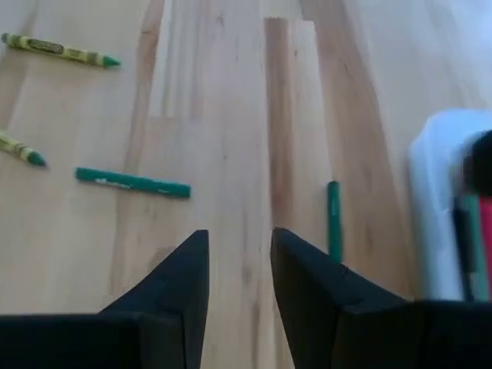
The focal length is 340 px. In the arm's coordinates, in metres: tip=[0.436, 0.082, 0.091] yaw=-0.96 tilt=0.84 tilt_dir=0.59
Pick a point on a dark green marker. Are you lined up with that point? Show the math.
Dark green marker: at (334, 221)
Going straight down, the gripper lands at: (220, 292)
Error right in the picture ≈ 0.073 m
Error up in the picture ≈ 0.043 m
Picture right, in the arm's axes = (cos(yaw), sin(yaw)) = (cos(-0.96), sin(-0.96)) = (0.574, -0.819)
Picture up, in the arm's axes = (-sin(yaw), cos(yaw)) = (0.819, 0.574)
Move = error right × picture right + error up × picture up = 0.073 × (0.574, -0.819) + 0.043 × (0.819, 0.574) = (0.077, -0.035) m
Target = tip + move = (0.436, 0.082) + (0.077, -0.035) = (0.513, 0.047) m
Distance to move = √(0.077² + (-0.035)²) = 0.085 m
Lined up (within 0.02 m)? 0.085 ≥ 0.02, so no
